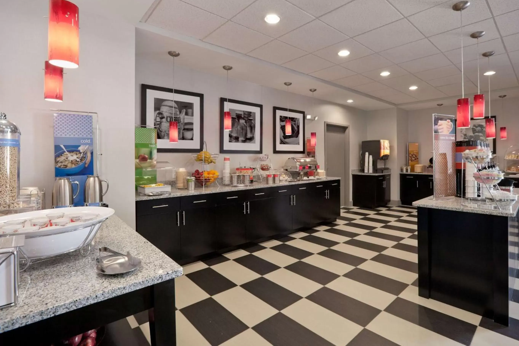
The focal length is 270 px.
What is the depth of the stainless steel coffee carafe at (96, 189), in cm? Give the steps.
Endpoints: (96, 175), (96, 206)
True span ≈ 24.5 cm
Span in pixels = 206 - 175 = 31 px
Depth = focal length · true span / span in pixels = 270 · 24.5 / 31 = 213.4 cm
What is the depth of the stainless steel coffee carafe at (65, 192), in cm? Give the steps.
Endpoints: (65, 177), (65, 207)
True span ≈ 22.0 cm
Span in pixels = 207 - 177 = 30 px
Depth = focal length · true span / span in pixels = 270 · 22.0 / 30 = 198.0 cm
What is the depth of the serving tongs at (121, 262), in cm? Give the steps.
Endpoints: (96, 258), (138, 267)
True span ≈ 17.2 cm
Span in pixels = √((138 - 96)² + (267 - 258)²) = 43 px
Depth = focal length · true span / span in pixels = 270 · 17.2 / 43 = 108.0 cm
